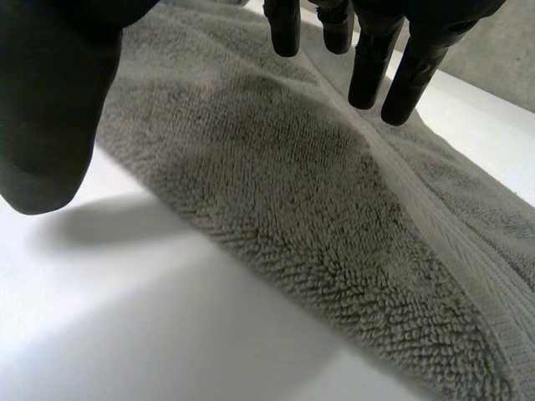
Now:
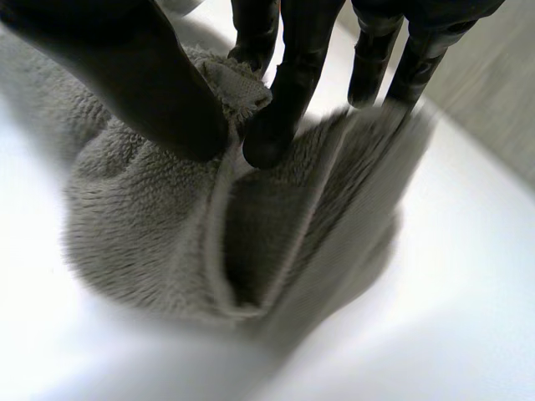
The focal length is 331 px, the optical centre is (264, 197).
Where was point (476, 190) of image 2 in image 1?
[516, 134]
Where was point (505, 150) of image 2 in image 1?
[519, 86]
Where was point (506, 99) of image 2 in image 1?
[507, 28]
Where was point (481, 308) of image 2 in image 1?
out of view
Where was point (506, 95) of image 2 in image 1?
[506, 23]
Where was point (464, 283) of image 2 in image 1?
out of view
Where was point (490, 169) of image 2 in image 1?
[512, 110]
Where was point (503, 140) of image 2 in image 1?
[514, 76]
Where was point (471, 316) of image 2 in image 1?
out of view
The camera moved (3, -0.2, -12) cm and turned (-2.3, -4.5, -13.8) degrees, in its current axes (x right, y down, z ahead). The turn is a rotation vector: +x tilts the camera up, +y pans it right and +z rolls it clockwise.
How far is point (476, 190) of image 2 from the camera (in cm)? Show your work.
Same point in image 1: (516, 134)
Lens distortion: small
Without the rotation = (516, 134) rotated by (2.3, 4.5, 13.8) degrees = (571, 185)
Parallax in x = 571 - 476 = 95 px
Pixels from centre = 571 - 264 = 307 px
Depth = (focal length * move right - pixels from centre * move ahead) / parallax = (331 * 3 - 307 * (-12)) / 95 = (993 - (-3684)) / 95 = 4677 / 95 = 49.2 cm
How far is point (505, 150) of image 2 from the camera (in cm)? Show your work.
Same point in image 1: (519, 86)
Lens distortion: small
Without the rotation = (519, 86) rotated by (2.3, 4.5, 13.8) degrees = (589, 136)
Parallax in x = 589 - 505 = 84 px
Pixels from centre = 589 - 264 = 325 px
Depth = (focal length * move right - pixels from centre * move ahead) / parallax = (331 * 3 - 325 * (-12)) / 84 = (993 - (-3900)) / 84 = 4893 / 84 = 58.2 cm
